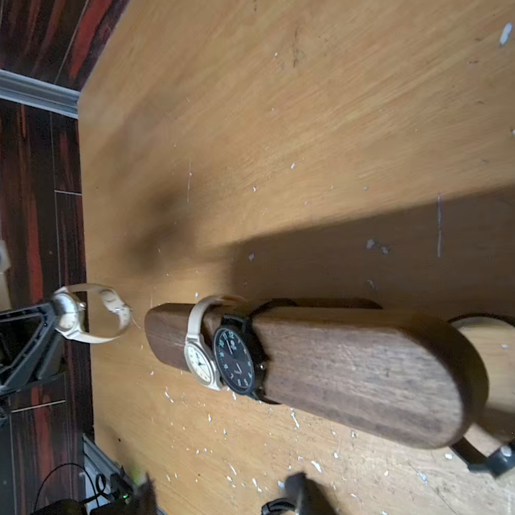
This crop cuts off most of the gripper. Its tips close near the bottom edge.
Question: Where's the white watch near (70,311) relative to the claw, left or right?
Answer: left

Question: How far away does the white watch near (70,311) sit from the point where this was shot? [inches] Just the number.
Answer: 11.5

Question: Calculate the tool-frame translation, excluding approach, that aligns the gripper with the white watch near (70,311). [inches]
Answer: 4.9 to the left / 2.0 down

